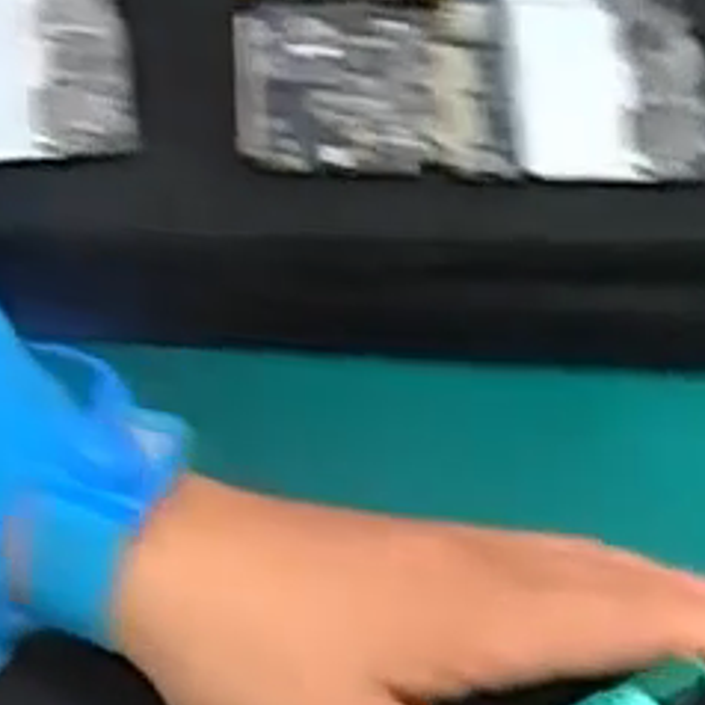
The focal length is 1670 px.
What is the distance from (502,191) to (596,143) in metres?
0.03

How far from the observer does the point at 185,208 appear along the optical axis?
461mm

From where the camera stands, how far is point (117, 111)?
47.2 centimetres

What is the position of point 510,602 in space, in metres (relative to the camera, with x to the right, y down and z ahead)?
(0.034, 0.054, 0.362)

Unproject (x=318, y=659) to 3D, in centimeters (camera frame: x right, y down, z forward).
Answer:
(-0.7, 6.4, 34.7)

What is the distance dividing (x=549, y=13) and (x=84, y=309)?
16.4 cm

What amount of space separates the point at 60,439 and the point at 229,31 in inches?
6.86

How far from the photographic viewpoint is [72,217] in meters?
0.45

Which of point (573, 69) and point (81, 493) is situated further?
point (573, 69)

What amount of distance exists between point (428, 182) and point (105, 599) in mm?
169

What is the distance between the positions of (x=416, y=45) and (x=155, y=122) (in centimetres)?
8.1

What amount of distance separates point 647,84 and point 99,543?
0.23 metres

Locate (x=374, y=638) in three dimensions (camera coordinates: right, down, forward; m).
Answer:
(0.005, 0.060, 0.352)

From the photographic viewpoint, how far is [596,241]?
1.565 ft

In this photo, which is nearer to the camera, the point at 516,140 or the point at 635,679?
the point at 635,679

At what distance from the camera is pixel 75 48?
48.5 cm

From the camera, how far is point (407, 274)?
47.3 centimetres

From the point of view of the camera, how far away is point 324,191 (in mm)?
471

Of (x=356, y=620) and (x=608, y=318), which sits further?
(x=608, y=318)

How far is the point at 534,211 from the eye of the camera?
0.47 meters

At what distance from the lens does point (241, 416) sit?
50.3 cm
